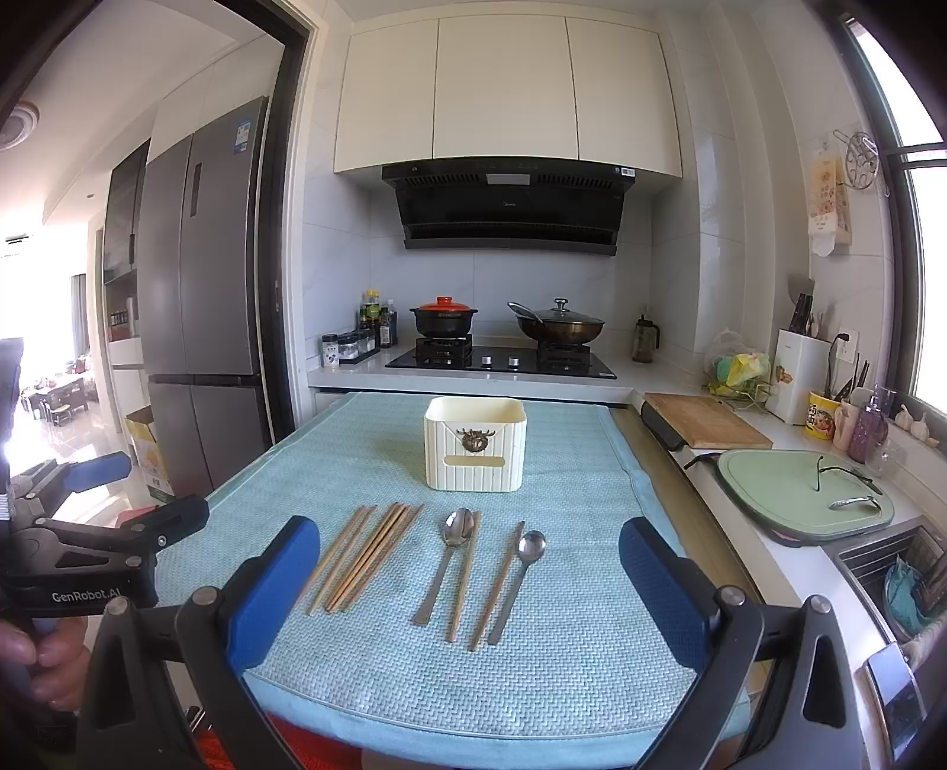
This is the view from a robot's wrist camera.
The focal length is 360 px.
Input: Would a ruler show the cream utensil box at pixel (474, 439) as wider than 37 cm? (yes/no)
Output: No.
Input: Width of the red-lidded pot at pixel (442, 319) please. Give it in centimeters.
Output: 20.1 cm, roughly.
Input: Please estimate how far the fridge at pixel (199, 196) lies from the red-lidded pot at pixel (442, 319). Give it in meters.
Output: It's about 1.094 m.
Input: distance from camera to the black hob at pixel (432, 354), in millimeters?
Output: Approximately 1267 mm.
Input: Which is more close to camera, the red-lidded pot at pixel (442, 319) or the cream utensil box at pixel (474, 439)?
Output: That would be the cream utensil box.
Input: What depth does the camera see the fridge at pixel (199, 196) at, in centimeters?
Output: Depth: 90.5 cm.
